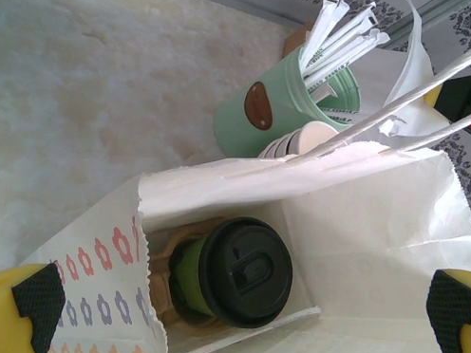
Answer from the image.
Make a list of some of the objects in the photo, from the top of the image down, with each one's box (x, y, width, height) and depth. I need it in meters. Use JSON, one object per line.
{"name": "green coffee cup", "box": [214, 48, 146, 110], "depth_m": 0.404}
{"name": "wrapped paper straw", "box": [311, 84, 26, 19], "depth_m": 0.356}
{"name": "stacked paper cup", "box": [259, 121, 79, 37], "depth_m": 0.362}
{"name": "green coffee cup", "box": [171, 217, 121, 111], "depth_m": 0.289}
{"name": "cardboard cup holder", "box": [149, 218, 81, 119], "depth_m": 0.336}

